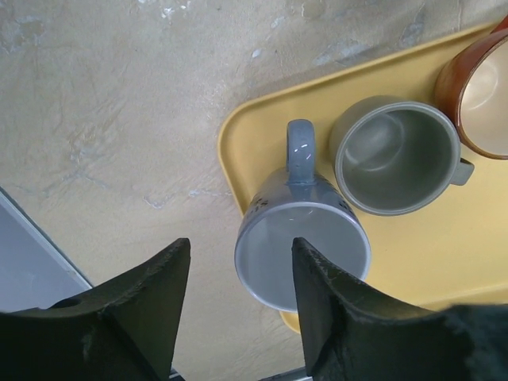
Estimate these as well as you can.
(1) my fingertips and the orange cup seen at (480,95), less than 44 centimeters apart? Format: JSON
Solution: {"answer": true}
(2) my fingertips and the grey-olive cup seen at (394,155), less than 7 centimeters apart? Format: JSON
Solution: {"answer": false}
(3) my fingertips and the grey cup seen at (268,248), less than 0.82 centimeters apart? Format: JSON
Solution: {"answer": false}
